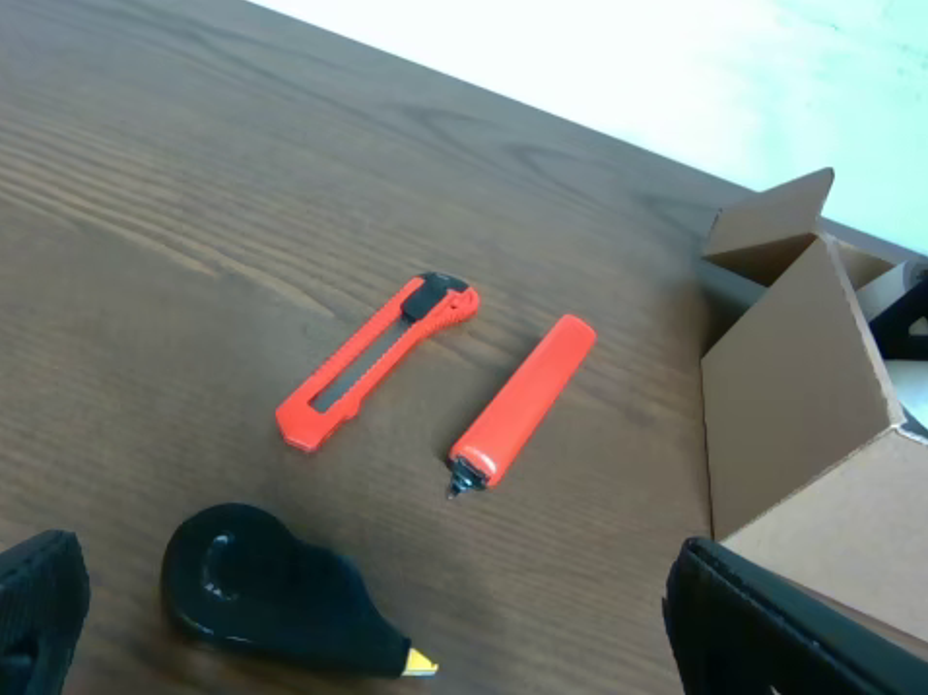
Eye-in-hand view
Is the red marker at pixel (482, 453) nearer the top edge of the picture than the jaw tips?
Yes
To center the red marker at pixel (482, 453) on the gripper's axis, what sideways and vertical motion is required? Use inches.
Right: 1.7 in; down: 3.0 in
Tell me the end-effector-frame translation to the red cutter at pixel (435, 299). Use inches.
Right: 1.3 in; down: 2.0 in; forward: 9.2 in
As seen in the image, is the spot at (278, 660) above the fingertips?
No
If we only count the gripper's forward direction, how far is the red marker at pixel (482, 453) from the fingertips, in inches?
Roughly 5.4 in
